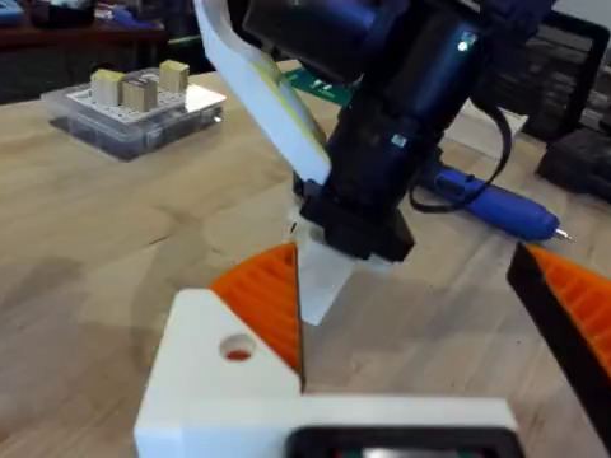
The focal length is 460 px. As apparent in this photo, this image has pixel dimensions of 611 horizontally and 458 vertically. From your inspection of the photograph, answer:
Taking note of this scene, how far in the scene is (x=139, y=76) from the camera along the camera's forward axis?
56.2 centimetres

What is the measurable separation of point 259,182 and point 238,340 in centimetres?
44.6

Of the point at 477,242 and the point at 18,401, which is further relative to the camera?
the point at 477,242

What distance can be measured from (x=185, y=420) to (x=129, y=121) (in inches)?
19.08

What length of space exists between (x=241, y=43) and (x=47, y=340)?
0.772ft

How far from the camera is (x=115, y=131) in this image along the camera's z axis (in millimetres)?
508

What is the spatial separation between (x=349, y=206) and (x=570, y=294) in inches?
5.60

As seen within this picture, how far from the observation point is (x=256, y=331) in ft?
0.37

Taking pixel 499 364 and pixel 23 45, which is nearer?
pixel 499 364

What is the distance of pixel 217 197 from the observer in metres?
0.50

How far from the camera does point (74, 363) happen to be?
0.30m

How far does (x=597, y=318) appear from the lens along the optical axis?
5.03 inches

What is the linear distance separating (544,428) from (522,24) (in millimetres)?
285

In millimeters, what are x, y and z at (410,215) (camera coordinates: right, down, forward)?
(128, -16, 567)

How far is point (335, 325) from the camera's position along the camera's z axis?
388 millimetres

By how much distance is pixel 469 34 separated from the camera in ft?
0.76

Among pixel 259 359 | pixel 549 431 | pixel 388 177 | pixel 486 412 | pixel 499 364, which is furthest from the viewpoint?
pixel 499 364

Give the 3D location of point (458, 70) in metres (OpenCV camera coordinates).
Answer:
(0.079, -0.081, 0.240)

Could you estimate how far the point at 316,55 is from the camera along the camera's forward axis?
9.79 inches

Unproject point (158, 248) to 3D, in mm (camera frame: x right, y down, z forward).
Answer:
(-132, 18, 414)

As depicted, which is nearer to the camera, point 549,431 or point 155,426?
point 155,426

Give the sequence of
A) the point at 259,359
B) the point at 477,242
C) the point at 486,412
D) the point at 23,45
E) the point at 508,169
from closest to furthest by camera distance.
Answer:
the point at 486,412
the point at 259,359
the point at 477,242
the point at 508,169
the point at 23,45

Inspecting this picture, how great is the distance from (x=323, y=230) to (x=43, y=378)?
201mm
